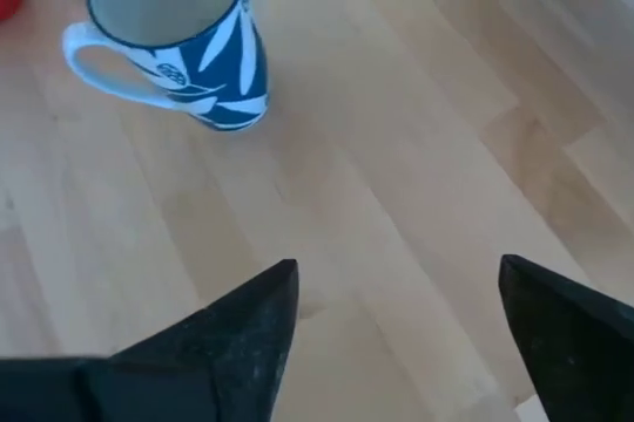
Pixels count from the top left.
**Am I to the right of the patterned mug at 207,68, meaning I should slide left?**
yes

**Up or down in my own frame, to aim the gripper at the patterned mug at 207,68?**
up

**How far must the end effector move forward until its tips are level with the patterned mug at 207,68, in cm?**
13.4 cm

